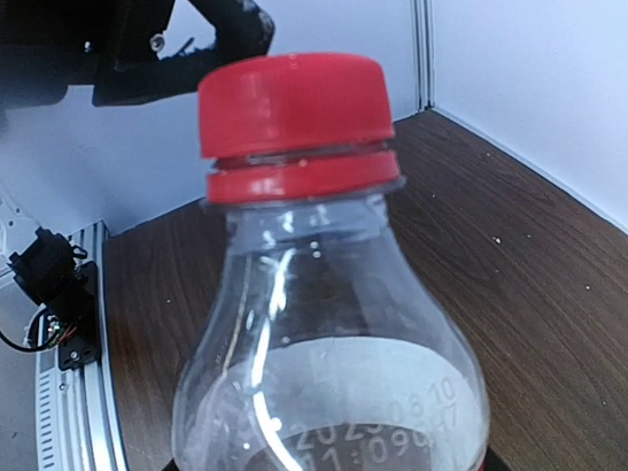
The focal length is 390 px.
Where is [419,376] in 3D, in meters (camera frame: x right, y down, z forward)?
(0.018, 0.024, 0.062)

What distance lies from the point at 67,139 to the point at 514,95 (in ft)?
2.513

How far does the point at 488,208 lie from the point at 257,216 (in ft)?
1.768

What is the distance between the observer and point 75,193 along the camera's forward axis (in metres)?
0.609

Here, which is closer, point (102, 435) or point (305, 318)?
point (305, 318)

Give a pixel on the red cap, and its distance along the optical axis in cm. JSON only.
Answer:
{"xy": [296, 114], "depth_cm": 5.6}

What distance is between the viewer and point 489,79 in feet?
2.029

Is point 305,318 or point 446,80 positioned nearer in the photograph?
point 305,318

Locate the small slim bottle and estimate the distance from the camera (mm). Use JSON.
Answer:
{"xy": [328, 355], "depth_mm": 60}

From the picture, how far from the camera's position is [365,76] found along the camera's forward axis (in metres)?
0.060

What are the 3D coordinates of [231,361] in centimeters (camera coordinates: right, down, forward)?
(-1.4, 2.2, 6.4)

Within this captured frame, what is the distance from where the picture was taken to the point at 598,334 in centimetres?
35.0

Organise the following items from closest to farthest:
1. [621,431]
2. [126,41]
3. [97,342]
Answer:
[126,41]
[621,431]
[97,342]

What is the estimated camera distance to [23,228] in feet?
1.256

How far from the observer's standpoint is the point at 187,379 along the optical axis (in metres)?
0.070

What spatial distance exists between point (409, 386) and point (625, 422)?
15.74 inches

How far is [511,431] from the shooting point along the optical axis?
30.6 cm

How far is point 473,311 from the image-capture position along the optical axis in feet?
1.357

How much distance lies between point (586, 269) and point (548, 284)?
0.067 meters
